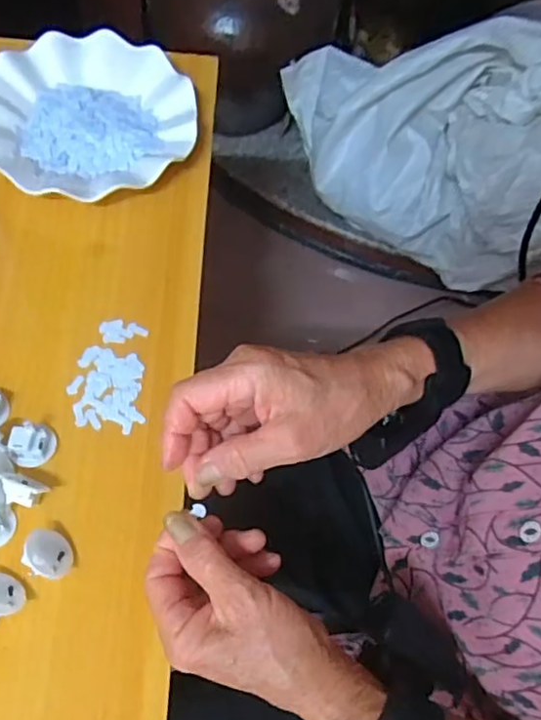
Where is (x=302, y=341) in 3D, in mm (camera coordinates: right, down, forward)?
(49, -18, 1049)

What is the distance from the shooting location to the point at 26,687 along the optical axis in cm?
31.9

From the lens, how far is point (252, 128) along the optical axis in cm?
121.5

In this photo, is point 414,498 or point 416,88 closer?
point 414,498

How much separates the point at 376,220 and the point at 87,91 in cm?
56.6

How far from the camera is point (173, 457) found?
332 mm

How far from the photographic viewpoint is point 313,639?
0.293 m

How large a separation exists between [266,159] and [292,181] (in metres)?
0.065

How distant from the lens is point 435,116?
103.9 centimetres

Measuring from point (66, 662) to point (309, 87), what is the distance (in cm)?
98.8

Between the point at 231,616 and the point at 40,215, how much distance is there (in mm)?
373

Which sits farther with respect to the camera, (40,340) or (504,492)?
(40,340)

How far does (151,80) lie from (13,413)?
0.330 metres

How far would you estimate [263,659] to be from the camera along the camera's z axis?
0.282m

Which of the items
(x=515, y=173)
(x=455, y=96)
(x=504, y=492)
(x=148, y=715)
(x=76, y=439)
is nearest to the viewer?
(x=148, y=715)

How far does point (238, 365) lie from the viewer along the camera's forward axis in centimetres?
32.6

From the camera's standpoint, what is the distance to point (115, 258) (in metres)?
0.487

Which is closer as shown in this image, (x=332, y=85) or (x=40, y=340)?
(x=40, y=340)

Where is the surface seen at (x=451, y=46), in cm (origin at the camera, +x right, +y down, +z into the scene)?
(24.3, -41.8, 95.9)

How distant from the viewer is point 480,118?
1.057 m

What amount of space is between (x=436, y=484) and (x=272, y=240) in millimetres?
798

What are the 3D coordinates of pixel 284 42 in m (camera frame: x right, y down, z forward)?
(0.013, -0.470, 1.036)

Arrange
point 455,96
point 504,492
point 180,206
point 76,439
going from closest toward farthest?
point 504,492
point 76,439
point 180,206
point 455,96
